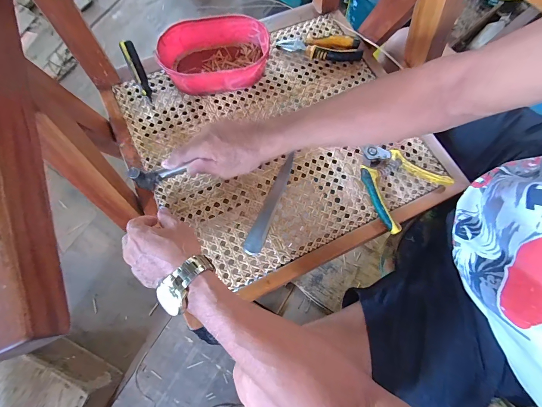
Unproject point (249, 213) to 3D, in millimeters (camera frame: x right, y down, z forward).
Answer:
(-35, 16, 455)

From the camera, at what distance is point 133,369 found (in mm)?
780

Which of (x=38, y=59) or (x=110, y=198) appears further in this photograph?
(x=38, y=59)

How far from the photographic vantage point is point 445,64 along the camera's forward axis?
0.985 feet

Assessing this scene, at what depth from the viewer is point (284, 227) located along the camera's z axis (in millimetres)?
450

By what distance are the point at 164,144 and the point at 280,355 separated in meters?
0.375

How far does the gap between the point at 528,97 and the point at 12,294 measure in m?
0.410

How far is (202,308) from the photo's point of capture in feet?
1.016

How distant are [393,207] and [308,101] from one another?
241 mm

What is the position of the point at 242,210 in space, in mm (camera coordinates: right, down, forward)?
(-46, 11, 455)

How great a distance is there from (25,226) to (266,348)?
23.7cm

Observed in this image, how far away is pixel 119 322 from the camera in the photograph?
0.817 m

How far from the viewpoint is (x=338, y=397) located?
0.928ft

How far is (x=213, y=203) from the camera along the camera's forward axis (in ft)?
1.500

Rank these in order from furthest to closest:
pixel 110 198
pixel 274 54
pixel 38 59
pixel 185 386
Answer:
1. pixel 38 59
2. pixel 185 386
3. pixel 274 54
4. pixel 110 198

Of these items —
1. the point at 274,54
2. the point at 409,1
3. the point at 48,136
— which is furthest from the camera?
the point at 274,54

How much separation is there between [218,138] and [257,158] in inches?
2.38

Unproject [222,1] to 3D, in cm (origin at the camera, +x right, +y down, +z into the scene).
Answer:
(-20.2, -84.3, 118.2)

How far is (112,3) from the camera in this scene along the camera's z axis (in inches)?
47.64

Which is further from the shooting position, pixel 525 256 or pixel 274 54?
pixel 274 54

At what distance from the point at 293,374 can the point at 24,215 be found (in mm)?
270

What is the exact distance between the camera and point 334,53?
0.538m

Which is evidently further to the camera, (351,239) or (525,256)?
(351,239)
